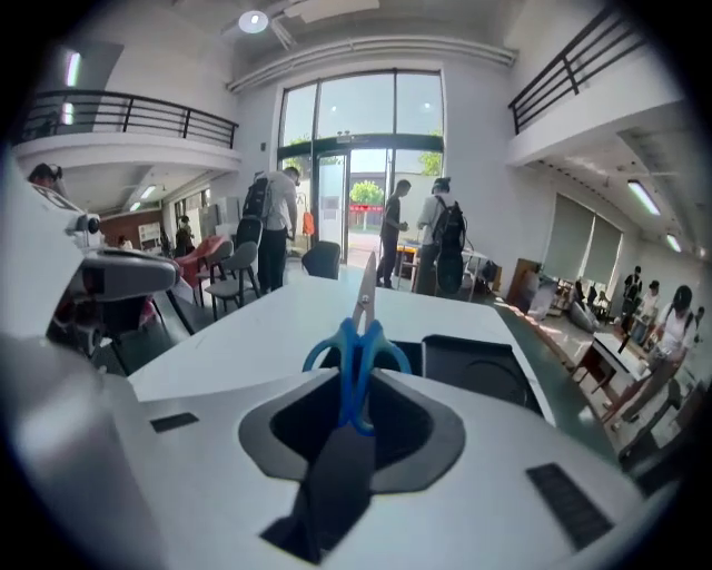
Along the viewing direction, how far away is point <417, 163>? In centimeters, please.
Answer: Around 268 cm
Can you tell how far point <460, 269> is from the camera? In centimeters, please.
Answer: Around 168 cm
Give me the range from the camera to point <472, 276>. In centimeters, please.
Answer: Around 218 cm
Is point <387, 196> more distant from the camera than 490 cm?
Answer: Nope
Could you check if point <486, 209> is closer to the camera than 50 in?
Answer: Nope
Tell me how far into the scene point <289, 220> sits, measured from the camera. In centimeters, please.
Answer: Around 186 cm
